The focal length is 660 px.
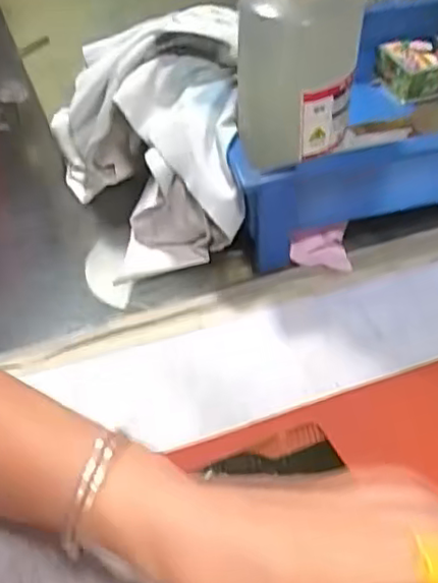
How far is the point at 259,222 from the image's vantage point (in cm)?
44.8

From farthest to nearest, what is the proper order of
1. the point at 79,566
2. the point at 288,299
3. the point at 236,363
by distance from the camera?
the point at 288,299, the point at 236,363, the point at 79,566

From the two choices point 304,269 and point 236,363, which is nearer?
point 236,363

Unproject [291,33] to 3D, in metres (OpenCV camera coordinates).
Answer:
(0.041, -0.148, 0.401)

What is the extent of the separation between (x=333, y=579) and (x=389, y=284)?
27.4 cm

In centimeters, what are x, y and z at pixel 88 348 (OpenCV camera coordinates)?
(-8.7, 3.9, 43.3)

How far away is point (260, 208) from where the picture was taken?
43.6 cm

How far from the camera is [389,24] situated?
585 millimetres

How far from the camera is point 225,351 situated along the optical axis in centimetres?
42.5

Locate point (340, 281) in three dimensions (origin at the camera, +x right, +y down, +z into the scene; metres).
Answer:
(0.086, -0.006, 0.477)

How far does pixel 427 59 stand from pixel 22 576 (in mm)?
505

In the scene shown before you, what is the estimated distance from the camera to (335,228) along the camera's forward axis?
49.5 cm

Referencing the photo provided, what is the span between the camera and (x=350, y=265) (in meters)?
0.485

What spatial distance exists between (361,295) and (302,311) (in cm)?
4.3

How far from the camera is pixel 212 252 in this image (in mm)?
490

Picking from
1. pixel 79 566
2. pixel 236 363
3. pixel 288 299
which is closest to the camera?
pixel 79 566

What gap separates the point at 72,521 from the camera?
256 mm

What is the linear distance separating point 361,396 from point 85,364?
0.177 m

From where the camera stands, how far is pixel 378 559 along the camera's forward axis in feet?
0.741

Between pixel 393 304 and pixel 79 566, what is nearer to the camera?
pixel 79 566

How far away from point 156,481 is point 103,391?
0.162 metres

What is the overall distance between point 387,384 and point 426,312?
6.7 cm
